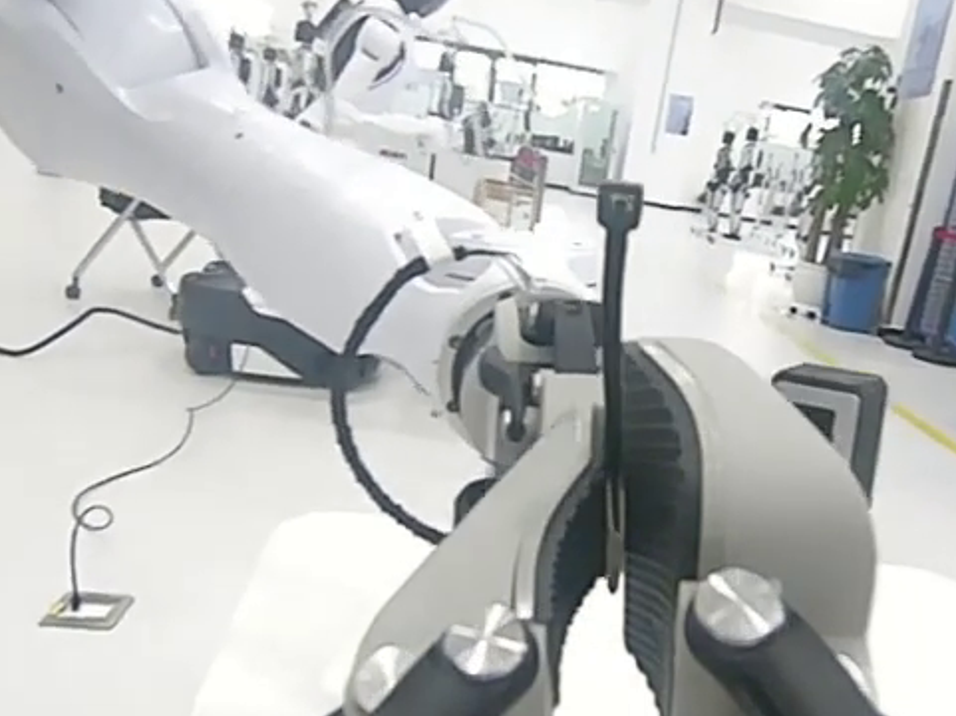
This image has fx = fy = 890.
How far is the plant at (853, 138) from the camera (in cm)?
556.8
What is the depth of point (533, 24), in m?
6.713
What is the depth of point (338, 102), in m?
2.821
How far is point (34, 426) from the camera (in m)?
2.336
